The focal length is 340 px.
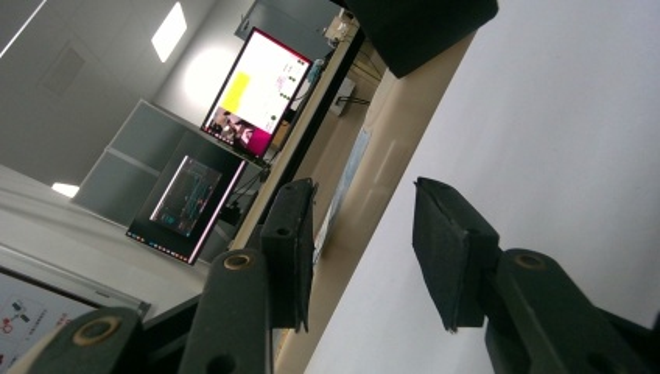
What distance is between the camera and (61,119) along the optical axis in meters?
2.837

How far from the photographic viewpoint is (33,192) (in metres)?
1.654

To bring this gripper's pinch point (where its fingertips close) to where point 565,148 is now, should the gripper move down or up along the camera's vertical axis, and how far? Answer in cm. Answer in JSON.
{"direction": "up", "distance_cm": 3.2}

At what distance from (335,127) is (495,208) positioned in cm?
132.3

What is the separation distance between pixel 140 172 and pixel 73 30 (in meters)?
1.651

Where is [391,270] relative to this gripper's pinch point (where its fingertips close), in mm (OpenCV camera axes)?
(52, 77, 229)

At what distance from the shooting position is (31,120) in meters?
2.592

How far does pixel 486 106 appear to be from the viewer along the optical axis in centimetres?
32.5

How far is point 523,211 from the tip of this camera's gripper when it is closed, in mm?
159

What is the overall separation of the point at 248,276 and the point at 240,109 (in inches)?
71.72

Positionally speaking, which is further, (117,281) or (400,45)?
(117,281)

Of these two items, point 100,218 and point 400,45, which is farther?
point 100,218

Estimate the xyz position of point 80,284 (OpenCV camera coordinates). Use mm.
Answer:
(-898, 349, 1198)

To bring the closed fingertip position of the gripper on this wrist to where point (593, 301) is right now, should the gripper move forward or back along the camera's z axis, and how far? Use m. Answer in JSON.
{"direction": "forward", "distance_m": 0.042}

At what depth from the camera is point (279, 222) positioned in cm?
7.8

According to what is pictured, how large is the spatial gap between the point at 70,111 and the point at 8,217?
220.4cm

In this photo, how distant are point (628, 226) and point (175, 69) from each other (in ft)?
14.897

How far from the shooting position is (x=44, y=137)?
9.001 ft

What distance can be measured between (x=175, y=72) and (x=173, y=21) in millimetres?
559

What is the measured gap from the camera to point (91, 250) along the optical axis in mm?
1222

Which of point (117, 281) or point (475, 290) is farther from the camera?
point (117, 281)

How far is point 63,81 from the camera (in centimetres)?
271.9

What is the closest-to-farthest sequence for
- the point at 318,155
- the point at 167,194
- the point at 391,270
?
the point at 391,270
the point at 318,155
the point at 167,194

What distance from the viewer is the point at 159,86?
3.918 meters

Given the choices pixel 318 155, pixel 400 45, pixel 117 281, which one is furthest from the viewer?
pixel 318 155

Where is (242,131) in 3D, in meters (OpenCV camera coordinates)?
(-0.471, -0.292, 1.788)

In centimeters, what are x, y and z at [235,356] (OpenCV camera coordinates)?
(-1.3, 2.3, 4.5)
